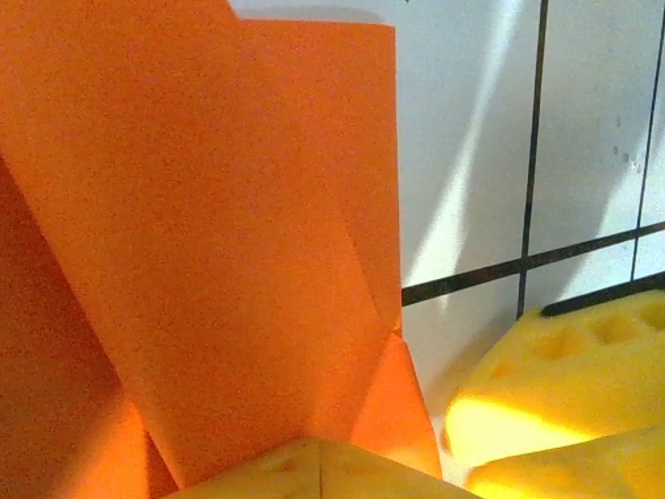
(1) How far off is the spot at pixel (104, 431) from the spot at pixel (267, 16), in cm?
Solution: around 6.2 centimeters
(2) I need the actual distance from the spot at pixel (564, 345) to the spot at pixel (466, 331), not the on-screen one. I need it in cm.
Solution: around 2.2 centimeters
(3) Answer this for the image: the spot at pixel (208, 80) closer to the camera than the spot at pixel (353, 204)?
Solution: yes
